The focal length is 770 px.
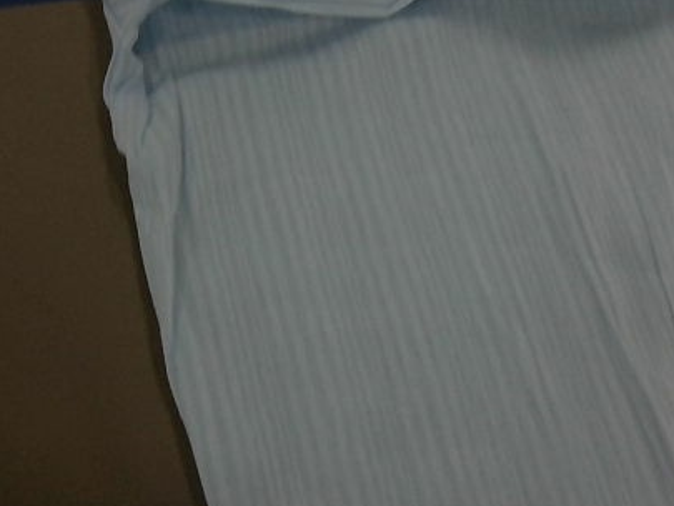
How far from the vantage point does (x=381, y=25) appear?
31.1 cm

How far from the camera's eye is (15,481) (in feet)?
0.802

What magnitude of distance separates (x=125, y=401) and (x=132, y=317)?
2.8 cm

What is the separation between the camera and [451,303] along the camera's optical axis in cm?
28.1

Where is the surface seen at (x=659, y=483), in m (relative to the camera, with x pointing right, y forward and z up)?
(0.111, 0.272, -0.079)

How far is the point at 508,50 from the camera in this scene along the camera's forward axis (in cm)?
31.8

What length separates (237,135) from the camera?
0.952 feet

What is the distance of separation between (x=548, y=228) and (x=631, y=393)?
6.5 centimetres

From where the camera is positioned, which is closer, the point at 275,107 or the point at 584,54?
the point at 275,107

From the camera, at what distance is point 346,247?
0.923 ft

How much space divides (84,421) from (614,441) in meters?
0.180

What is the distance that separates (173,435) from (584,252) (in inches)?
6.30

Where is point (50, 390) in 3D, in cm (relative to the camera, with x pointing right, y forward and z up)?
(-9.3, 25.1, -4.4)

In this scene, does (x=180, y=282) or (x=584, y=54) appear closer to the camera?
(x=180, y=282)

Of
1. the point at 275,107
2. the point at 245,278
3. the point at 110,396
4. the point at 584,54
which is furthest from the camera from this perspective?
the point at 584,54

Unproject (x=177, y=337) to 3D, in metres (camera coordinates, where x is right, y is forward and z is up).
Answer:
(-0.055, 0.265, -0.029)

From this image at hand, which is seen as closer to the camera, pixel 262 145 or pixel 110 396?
pixel 110 396

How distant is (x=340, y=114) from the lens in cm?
29.6

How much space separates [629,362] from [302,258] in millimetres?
123

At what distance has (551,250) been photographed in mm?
291

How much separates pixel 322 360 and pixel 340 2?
145mm

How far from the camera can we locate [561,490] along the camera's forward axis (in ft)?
0.878

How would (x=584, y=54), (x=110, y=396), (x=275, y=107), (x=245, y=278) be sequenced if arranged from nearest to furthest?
(x=110, y=396) < (x=245, y=278) < (x=275, y=107) < (x=584, y=54)
